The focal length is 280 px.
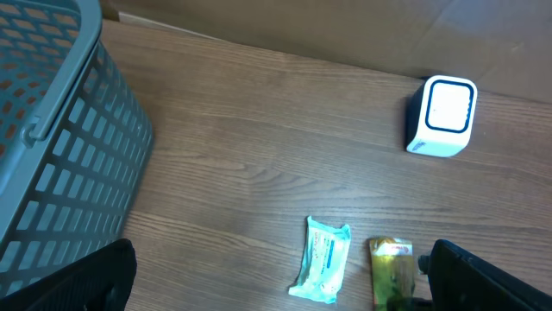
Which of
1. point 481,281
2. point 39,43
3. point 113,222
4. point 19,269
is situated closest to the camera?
point 481,281

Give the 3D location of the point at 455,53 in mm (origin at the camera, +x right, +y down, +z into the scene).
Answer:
(320, -186, 498)

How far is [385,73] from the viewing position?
57.6 centimetres

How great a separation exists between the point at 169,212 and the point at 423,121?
46.4cm

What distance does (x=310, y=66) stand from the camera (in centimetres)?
58.0

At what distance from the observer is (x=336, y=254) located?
443 millimetres

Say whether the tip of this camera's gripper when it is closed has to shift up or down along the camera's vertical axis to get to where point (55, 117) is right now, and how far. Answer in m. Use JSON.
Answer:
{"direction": "up", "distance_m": 0.068}

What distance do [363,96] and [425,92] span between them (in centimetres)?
11.9

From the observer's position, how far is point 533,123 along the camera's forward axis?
0.544 meters

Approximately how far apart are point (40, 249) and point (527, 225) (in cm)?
70.6

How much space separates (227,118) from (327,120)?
0.194 meters

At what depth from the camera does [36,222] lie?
0.863 feet

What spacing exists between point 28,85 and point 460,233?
0.824m

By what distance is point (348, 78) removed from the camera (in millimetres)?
572

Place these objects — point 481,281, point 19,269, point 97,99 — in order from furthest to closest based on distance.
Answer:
point 97,99 → point 19,269 → point 481,281

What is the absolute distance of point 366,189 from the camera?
0.503 metres

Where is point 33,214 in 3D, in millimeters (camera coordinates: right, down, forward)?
(-226, 53, 256)

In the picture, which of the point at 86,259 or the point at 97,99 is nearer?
the point at 86,259

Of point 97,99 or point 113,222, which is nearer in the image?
point 97,99

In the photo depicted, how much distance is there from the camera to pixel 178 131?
0.535m

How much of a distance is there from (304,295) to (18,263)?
1.146 ft

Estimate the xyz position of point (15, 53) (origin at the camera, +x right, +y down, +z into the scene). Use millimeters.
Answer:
(-473, -185, 500)

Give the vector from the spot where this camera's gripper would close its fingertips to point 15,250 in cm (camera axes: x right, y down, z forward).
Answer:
(-23.3, 5.0, 15.3)

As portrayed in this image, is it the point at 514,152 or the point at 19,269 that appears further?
the point at 514,152

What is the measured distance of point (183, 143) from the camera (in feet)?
1.731

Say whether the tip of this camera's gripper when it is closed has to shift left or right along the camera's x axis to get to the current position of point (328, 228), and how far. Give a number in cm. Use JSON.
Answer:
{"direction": "right", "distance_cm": 8.5}

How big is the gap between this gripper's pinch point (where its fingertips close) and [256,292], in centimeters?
40.4
